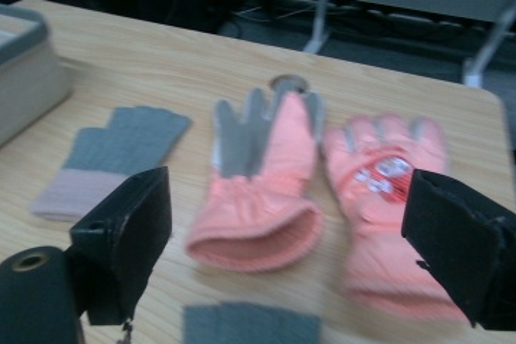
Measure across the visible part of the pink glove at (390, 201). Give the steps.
True size ~ 17.3 cm
Edge pixels: (381, 116), (403, 316)
Apparent size = sqrt((403 - 381)**2 + (316 - 116)**2) = 201 px
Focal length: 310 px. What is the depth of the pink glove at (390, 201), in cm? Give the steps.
Distance = focal length * true size / apparent size = 310 * 17.3 / 201 = 26.7 cm
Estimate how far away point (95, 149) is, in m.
0.314
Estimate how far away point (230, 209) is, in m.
0.223
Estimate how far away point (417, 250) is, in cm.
9.1
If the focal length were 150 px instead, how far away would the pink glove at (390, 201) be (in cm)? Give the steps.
Distance = focal length * true size / apparent size = 150 * 17.3 / 201 = 12.9 cm
